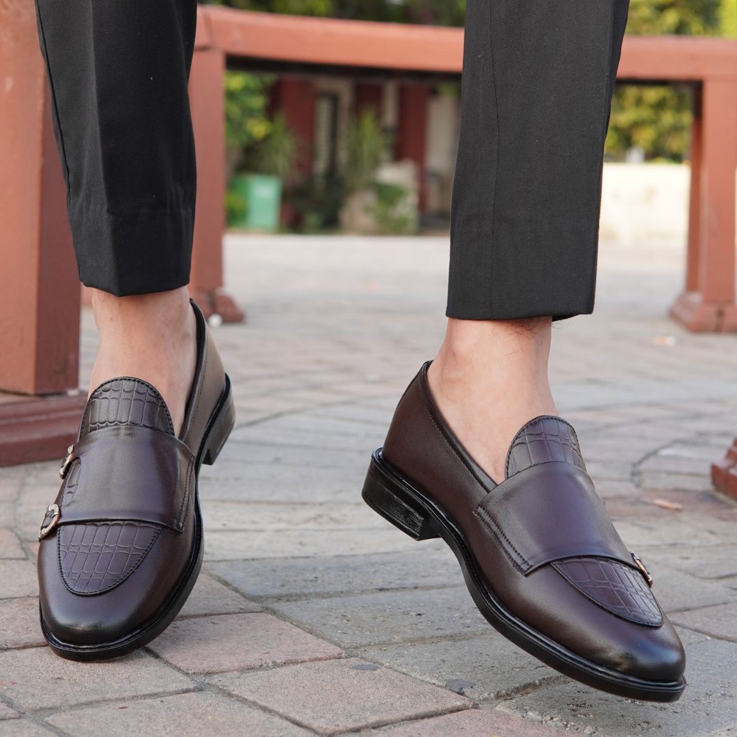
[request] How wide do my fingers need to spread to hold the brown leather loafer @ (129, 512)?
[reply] 99 millimetres.
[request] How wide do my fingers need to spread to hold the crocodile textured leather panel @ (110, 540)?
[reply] 70 millimetres.
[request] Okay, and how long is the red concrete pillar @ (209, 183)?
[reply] 487 millimetres.
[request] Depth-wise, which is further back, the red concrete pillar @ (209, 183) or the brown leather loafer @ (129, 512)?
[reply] The red concrete pillar.
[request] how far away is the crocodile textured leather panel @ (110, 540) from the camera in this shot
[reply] 1141 millimetres.
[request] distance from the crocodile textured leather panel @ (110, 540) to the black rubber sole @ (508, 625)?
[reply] 270 millimetres.
